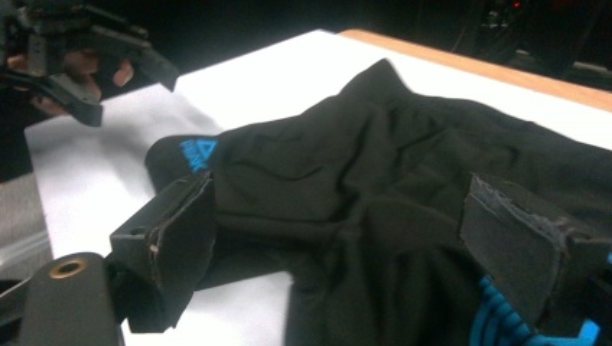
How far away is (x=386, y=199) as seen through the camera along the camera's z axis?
219mm

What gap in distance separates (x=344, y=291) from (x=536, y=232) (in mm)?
141

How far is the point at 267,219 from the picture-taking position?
0.230m

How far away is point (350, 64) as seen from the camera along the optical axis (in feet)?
1.579

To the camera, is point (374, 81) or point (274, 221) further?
point (374, 81)

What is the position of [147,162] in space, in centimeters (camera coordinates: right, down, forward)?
(-14.5, -1.0, 28.7)

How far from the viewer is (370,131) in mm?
315

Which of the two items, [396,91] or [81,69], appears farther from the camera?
[396,91]

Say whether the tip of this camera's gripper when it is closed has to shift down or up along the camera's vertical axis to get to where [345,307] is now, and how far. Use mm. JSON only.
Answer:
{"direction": "down", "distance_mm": 73}

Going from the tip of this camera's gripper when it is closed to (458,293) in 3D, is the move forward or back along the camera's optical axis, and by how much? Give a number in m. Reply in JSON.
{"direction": "forward", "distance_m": 0.054}

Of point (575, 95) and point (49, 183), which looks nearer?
point (49, 183)

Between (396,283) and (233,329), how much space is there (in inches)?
3.99

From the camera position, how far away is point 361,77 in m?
0.363

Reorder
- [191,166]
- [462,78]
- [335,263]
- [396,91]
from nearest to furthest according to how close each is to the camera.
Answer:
[335,263] < [191,166] < [396,91] < [462,78]

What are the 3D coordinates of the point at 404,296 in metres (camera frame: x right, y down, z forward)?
(0.055, 0.069, 0.174)

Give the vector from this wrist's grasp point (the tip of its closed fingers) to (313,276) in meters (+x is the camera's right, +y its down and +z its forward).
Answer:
(-0.003, 0.060, 0.089)

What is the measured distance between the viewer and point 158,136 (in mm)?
367

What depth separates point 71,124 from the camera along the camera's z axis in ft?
1.347

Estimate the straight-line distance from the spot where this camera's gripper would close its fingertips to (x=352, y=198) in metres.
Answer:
0.139

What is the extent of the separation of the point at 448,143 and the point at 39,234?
4.415 feet

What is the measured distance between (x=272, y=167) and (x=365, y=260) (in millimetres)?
127

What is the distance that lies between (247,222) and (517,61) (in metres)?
1.942

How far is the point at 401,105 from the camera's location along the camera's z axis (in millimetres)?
340

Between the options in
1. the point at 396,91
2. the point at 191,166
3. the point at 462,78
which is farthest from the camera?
the point at 462,78

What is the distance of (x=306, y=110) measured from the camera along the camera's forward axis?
13.97 inches

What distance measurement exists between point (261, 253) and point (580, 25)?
167.8 centimetres

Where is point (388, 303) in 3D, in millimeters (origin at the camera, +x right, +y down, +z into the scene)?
(47, 74, 176)
